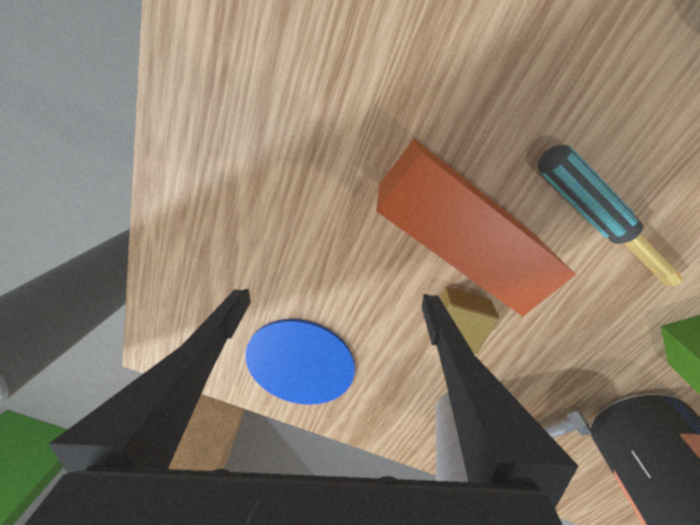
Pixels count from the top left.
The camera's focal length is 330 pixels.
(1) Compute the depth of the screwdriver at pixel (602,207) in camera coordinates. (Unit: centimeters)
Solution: 18.0 cm.
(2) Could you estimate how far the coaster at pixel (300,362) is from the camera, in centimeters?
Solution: 27.8 cm.
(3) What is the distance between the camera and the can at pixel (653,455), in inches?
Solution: 8.8 in.
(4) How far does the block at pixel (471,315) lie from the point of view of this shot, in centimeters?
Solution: 21.5 cm.
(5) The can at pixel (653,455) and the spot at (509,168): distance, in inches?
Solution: 8.6 in.
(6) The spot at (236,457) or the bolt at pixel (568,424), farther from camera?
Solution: The spot at (236,457).
